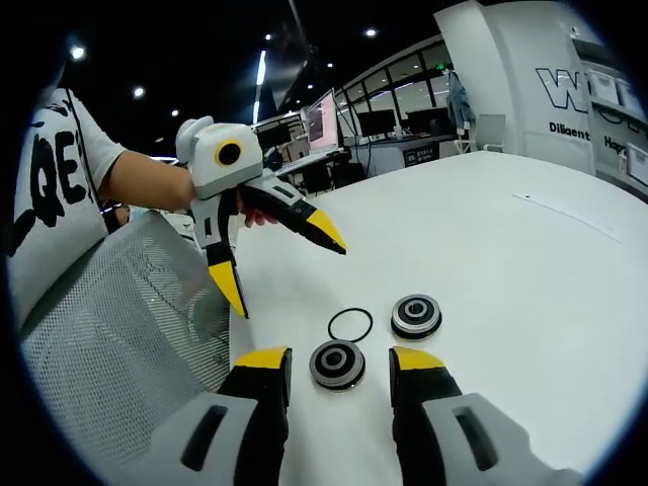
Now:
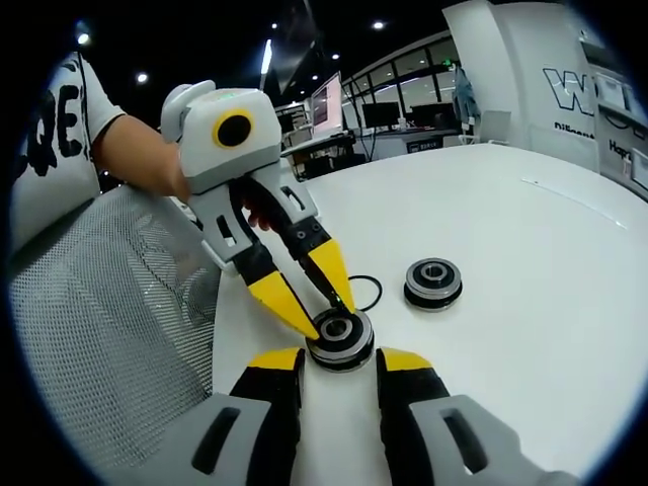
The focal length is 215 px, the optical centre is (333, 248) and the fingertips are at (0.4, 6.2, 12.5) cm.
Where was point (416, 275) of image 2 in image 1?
[401, 312]
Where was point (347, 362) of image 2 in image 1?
[345, 384]
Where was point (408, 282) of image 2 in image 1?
[394, 319]
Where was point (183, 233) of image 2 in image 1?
[185, 255]
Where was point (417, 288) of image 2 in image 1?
[401, 324]
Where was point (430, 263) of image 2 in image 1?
[413, 300]
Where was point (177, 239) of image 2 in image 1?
[179, 259]
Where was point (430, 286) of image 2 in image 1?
[413, 322]
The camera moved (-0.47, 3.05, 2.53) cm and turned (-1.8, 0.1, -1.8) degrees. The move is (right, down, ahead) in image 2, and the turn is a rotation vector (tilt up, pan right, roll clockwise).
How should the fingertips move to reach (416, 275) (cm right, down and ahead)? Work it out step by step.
In image 1: (401, 312)
Lens distortion: too large to triangulate
Estimated depth ≈ 14.8 cm
Right of the camera ≈ 6.1 cm
Down from the camera ≈ 2.0 cm
From the fingertips = (right, down, depth) - fingertips = (6.1, 2.0, 14.8) - (0.4, 6.2, 12.5) = (5.7, -4.2, 2.3) cm
Is that point where the fingertips would close? no
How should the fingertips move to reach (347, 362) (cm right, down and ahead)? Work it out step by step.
In image 1: (345, 384)
Lens distortion: too large to triangulate
Estimated depth ≈ 11.0 cm
Right of the camera ≈ 0.8 cm
Down from the camera ≈ 6.5 cm
From the fingertips = (right, down, depth) - fingertips = (0.8, 6.5, 11.0) - (0.4, 6.2, 12.5) = (0.4, 0.3, -1.5) cm
Is that point where the fingertips would close? yes
